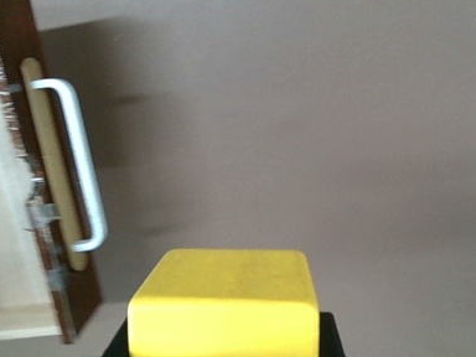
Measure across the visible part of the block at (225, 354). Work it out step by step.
True size ≈ 4.8 cm
Endpoints: (130, 354), (317, 354)
Apparent size = 317 - 130 = 187 px
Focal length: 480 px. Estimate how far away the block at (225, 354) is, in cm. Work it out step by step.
Distance from the camera = focal length × true size / apparent size = 480 × 4.8 / 187 = 12.3 cm
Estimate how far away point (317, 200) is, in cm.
58.6
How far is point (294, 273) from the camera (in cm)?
14.4
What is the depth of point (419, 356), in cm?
62.3
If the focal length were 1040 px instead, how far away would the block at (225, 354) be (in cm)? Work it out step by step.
Distance from the camera = focal length × true size / apparent size = 1040 × 4.8 / 187 = 26.7 cm
